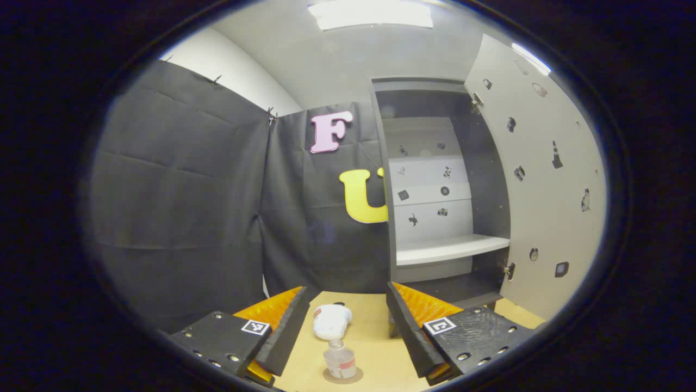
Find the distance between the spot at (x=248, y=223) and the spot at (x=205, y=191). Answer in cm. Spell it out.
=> thirty-two centimetres
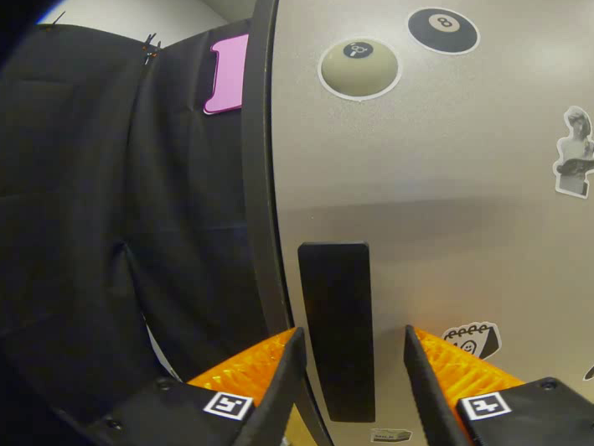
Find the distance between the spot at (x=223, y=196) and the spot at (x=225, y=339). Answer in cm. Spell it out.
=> fifty-two centimetres
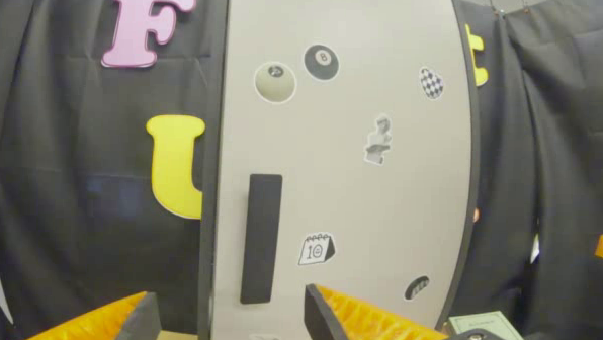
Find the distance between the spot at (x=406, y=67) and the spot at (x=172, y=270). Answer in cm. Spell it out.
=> seventy-nine centimetres
